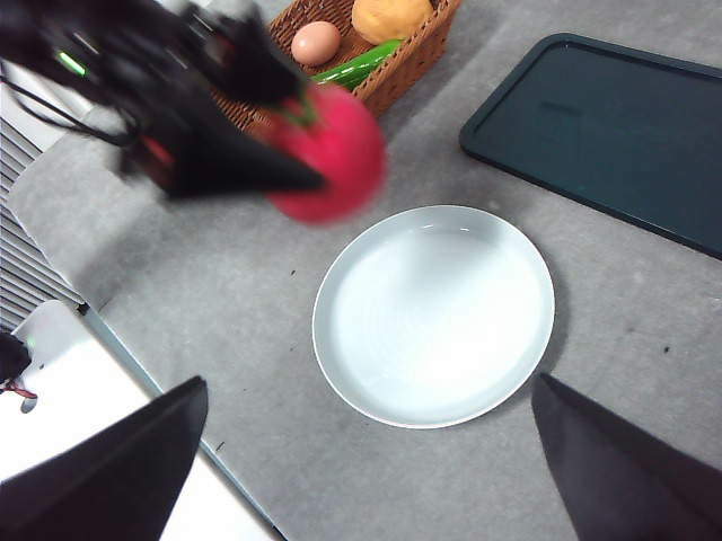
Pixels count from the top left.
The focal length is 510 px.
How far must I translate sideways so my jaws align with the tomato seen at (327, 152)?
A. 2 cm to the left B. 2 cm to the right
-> A. 2 cm to the left
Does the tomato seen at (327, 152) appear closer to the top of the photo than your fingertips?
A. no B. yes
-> B. yes
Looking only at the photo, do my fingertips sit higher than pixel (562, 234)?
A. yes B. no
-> B. no
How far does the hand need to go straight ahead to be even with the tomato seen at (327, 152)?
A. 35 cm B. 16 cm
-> B. 16 cm
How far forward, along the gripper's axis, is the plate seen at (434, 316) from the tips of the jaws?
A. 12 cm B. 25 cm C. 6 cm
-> B. 25 cm
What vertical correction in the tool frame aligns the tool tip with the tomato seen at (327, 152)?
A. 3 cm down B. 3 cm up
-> B. 3 cm up
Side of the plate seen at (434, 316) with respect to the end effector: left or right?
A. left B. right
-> B. right
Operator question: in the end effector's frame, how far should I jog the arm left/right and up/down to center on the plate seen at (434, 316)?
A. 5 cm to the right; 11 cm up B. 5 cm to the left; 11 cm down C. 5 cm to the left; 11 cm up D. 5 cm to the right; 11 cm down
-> D. 5 cm to the right; 11 cm down
